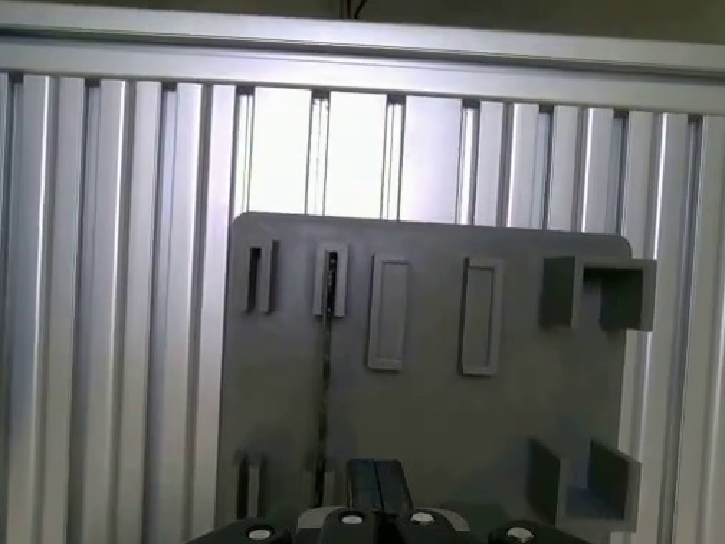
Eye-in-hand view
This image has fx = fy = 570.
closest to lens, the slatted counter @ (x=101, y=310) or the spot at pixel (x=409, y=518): the spot at pixel (x=409, y=518)
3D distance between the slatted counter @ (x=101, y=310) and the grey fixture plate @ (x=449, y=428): 19.2 centimetres
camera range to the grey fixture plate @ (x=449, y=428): 29.1 centimetres
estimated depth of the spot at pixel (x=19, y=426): 28.3 centimetres
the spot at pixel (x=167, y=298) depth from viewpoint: 29.3 centimetres
